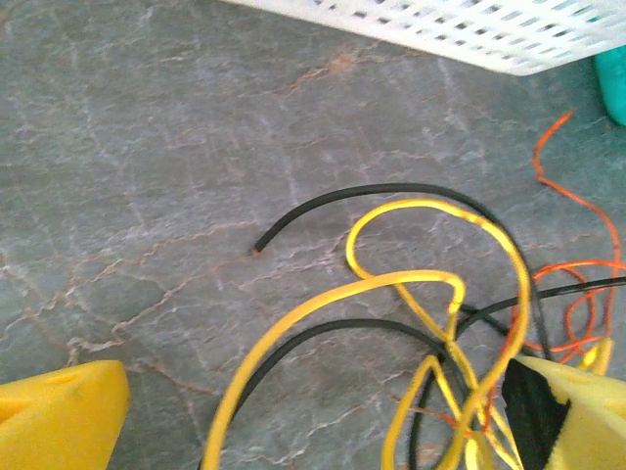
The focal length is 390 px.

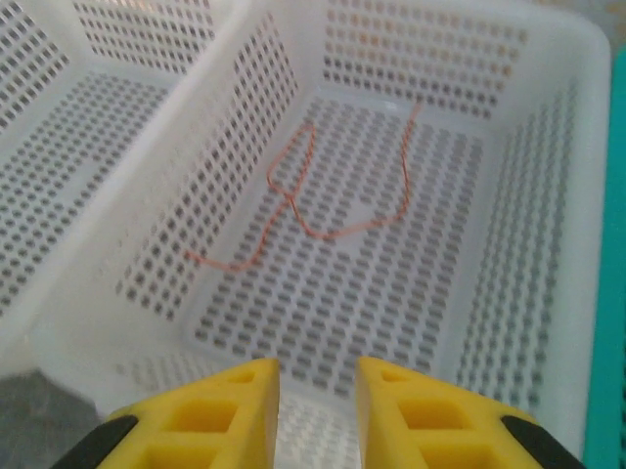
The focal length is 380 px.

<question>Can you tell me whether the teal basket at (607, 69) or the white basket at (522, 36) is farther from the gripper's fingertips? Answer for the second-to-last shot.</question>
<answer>teal basket</answer>
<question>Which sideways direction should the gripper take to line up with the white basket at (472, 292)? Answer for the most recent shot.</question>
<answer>right</answer>
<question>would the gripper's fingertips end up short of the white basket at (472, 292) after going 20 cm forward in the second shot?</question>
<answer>no</answer>
